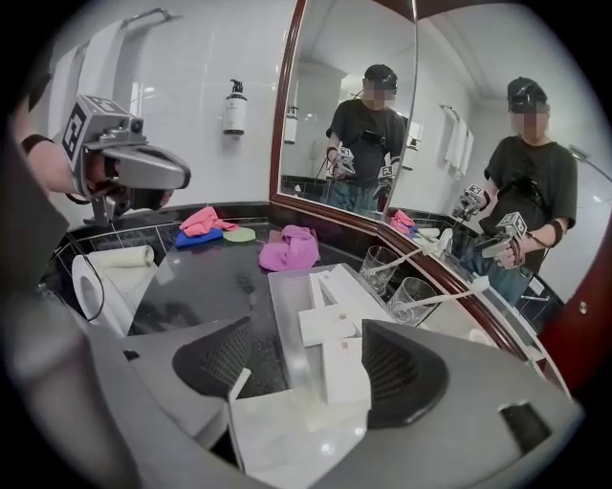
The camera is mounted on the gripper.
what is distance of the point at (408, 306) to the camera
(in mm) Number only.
233
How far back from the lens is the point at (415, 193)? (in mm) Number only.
786
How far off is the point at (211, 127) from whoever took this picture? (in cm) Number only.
32.0
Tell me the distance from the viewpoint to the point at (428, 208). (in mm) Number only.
932
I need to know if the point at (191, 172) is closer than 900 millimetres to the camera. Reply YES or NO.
YES
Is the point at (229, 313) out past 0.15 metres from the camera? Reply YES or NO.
YES
